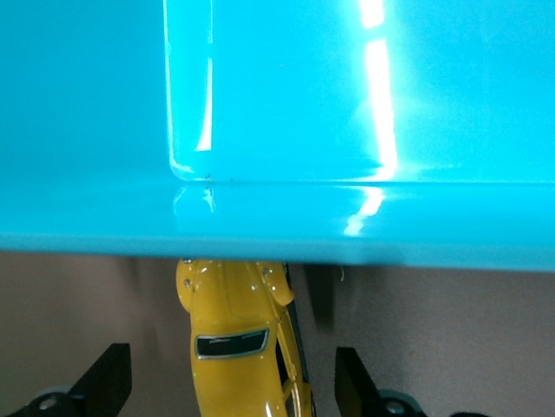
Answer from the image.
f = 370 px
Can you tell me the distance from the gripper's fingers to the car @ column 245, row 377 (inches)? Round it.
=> 1
